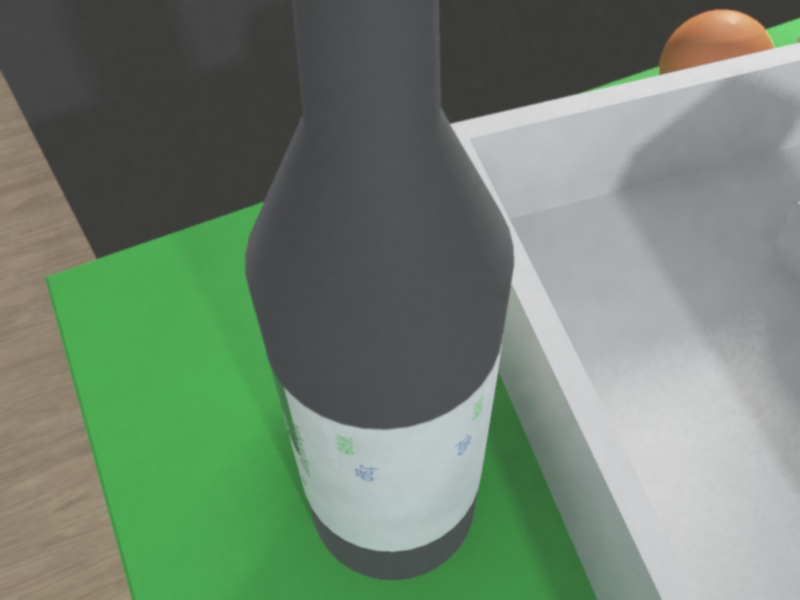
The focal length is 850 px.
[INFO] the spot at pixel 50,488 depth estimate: 48 in
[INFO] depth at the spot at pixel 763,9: 44 in
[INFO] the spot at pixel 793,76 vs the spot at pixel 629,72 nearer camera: the spot at pixel 793,76
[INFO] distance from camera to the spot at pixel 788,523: 15 in
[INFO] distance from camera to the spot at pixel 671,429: 16 in
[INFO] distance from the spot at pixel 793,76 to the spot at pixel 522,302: 9 in
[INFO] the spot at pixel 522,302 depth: 14 in
